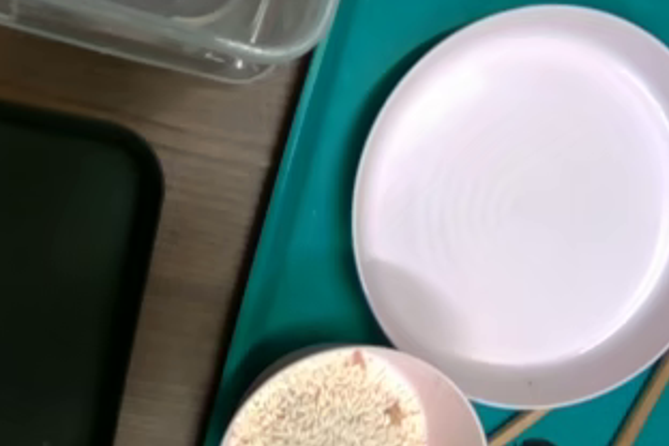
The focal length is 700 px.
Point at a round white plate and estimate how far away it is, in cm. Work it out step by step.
Position in the image: (541, 189)
Endpoints: (542, 7), (542, 406)
Apparent size = 406 - 7 = 399 px
True size: about 18.7 cm
Depth = focal length * true size / apparent size = 700 * 18.7 / 399 = 32.8 cm
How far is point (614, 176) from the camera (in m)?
0.339
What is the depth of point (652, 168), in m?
0.341
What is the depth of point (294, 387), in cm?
32.2
